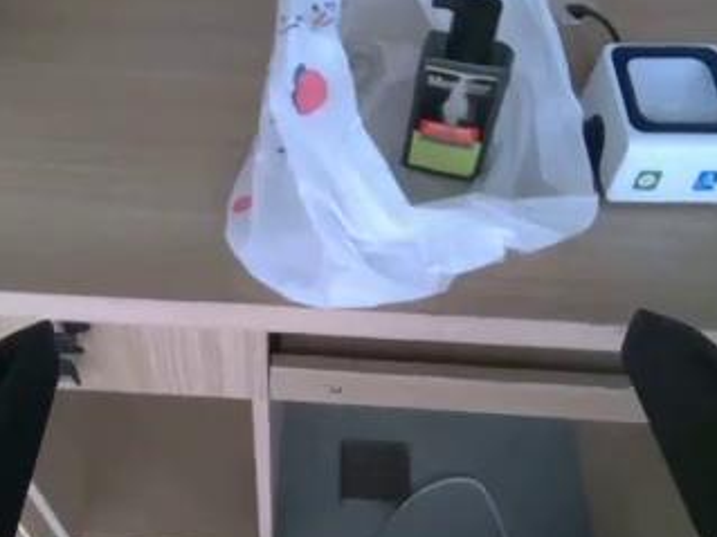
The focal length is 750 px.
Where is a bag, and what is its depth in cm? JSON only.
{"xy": [338, 203], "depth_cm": 44.2}
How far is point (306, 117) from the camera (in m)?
0.440
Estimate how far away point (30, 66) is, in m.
0.670
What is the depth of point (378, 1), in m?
0.640
